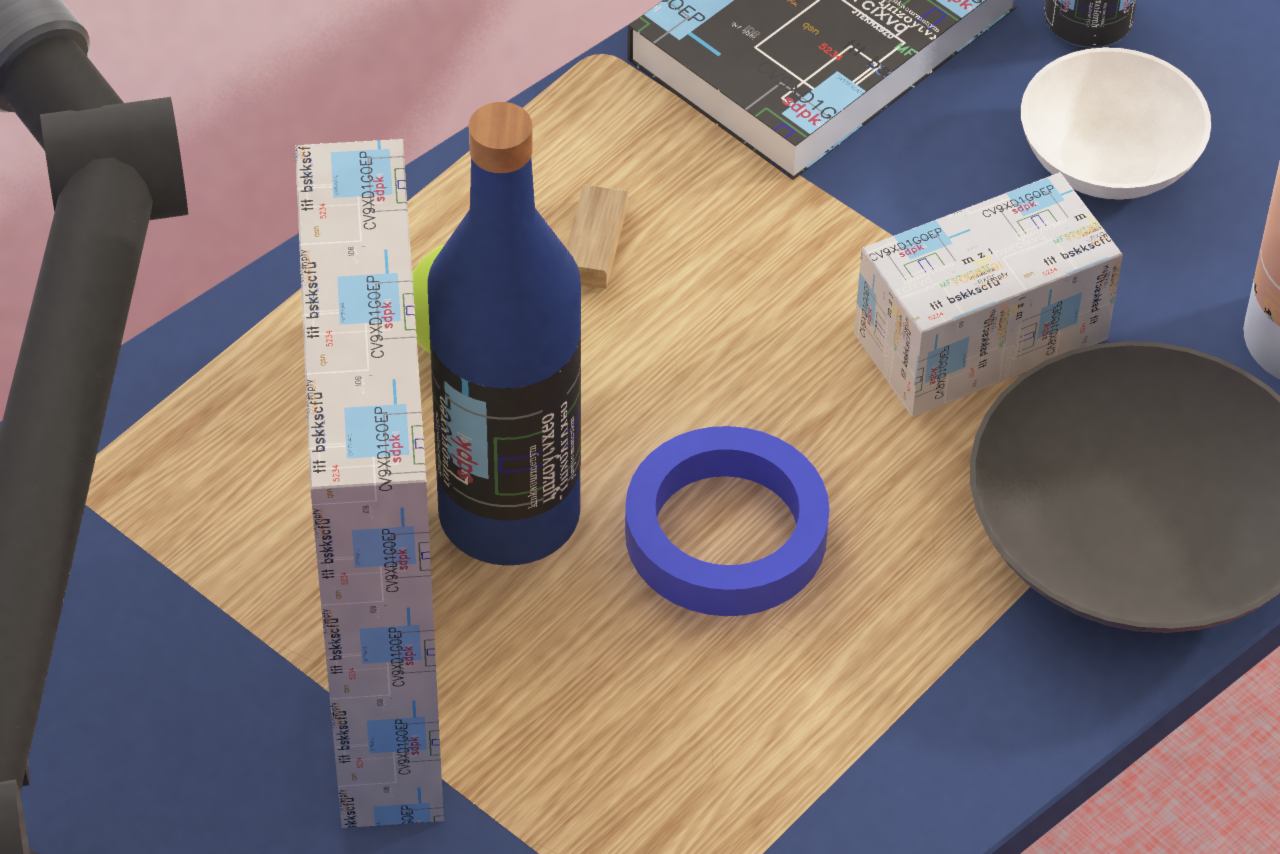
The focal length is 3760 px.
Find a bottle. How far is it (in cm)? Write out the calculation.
Location: (505, 359)
Opposite edges: (430, 334), (580, 334)
Apparent size = 580 - 430 = 150 px
Actual size ≈ 7.4 cm
Depth = focal length × actual size / apparent size = 3760 × 7.4 / 150 = 185.5 cm
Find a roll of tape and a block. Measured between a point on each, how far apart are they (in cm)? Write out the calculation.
Roll of tape: at (720, 580), depth ≈ 195.0 cm
Block: at (597, 232), depth ≈ 210.7 cm
Offset in the image plane ≈ 20.0 cm
Depth offset = 210.7 - 195.0 = 15.7 cm
Straight-line distance = √(offset in the image plane² + depth offset²) = √(20.0² + 15.7²) = 25.4 cm
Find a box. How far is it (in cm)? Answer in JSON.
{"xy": [369, 480], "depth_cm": 166.2}
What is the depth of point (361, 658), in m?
1.766
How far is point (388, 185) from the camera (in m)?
1.769
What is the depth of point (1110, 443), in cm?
203.1
